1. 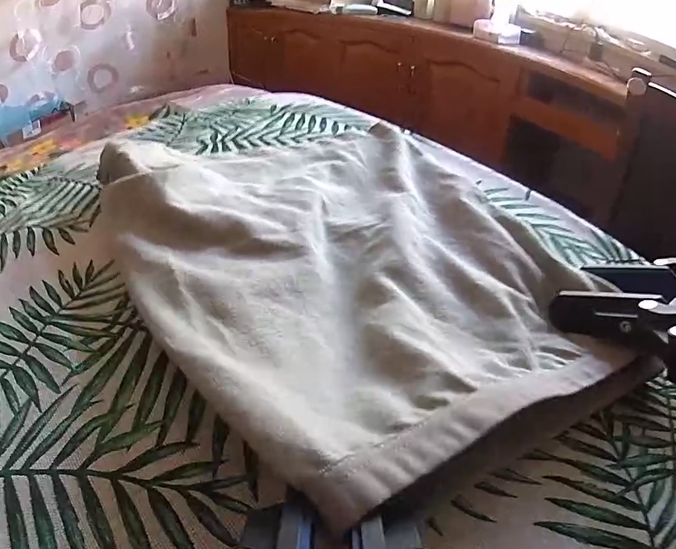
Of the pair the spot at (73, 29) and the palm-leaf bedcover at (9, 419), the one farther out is the spot at (73, 29).
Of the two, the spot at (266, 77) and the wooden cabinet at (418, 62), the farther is the spot at (266, 77).
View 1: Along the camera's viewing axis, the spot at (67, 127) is 1.2 meters out.
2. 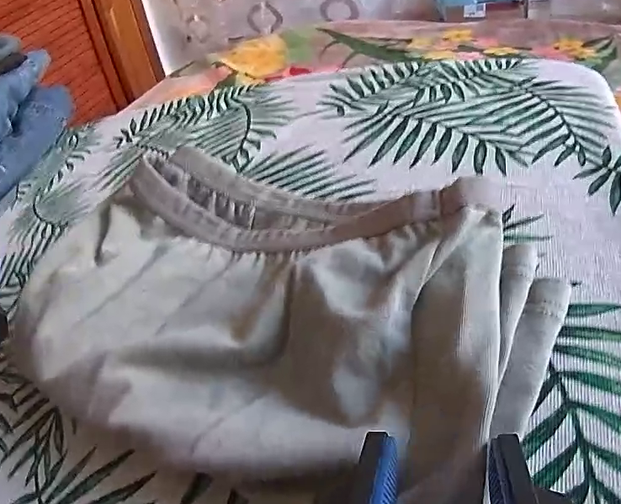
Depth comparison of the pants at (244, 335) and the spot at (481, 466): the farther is the pants at (244, 335).
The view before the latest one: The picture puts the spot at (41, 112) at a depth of 1.5 meters.
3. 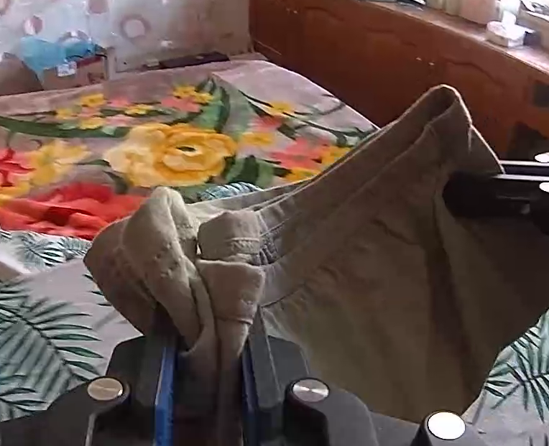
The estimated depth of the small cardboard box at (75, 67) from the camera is 1.6 meters.
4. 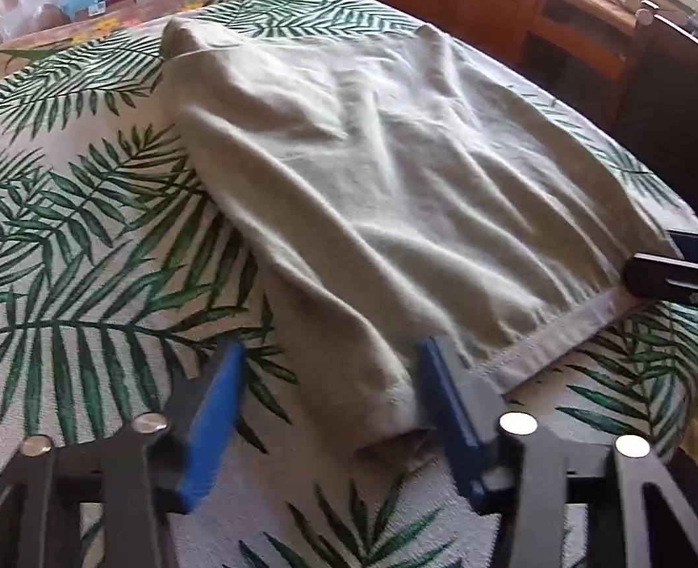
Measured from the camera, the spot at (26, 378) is 0.1 meters away.
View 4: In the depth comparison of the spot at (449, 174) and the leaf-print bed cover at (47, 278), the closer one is the leaf-print bed cover at (47, 278).
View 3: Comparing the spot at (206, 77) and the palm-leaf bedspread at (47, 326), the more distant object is the spot at (206, 77).
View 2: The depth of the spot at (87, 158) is 0.4 meters.
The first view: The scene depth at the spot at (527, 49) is 1.2 meters.
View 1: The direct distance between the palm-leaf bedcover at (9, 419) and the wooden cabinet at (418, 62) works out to 1.5 meters.
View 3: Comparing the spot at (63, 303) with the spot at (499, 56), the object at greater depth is the spot at (499, 56).
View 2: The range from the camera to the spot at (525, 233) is 0.2 meters.
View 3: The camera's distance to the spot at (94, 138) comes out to 1.0 meters.
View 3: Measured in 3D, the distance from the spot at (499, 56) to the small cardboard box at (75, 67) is 1.6 meters.
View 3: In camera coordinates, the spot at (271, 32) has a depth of 2.0 meters.
